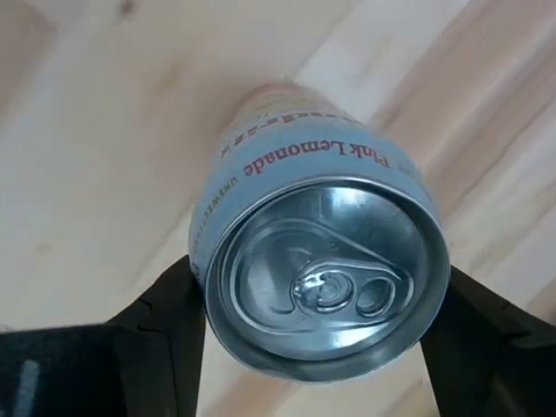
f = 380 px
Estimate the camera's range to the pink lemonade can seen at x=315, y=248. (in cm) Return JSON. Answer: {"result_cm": 8.3}
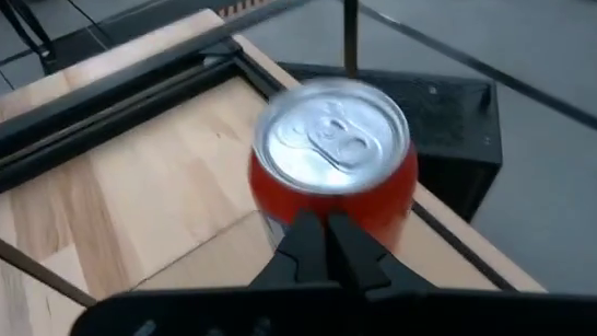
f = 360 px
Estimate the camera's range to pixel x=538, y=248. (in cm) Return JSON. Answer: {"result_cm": 108.2}
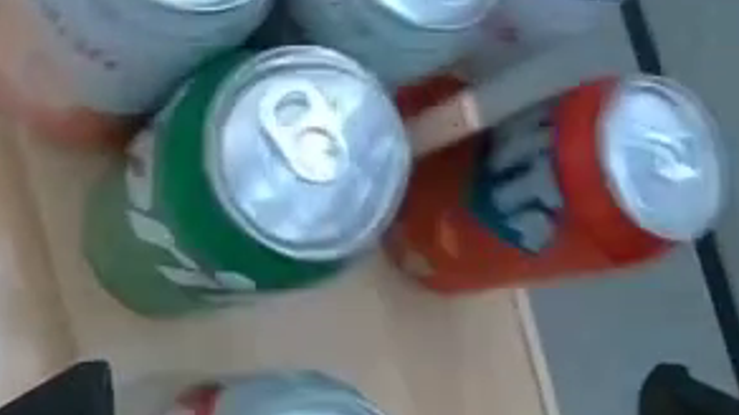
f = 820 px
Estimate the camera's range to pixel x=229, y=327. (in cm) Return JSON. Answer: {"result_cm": 32.1}
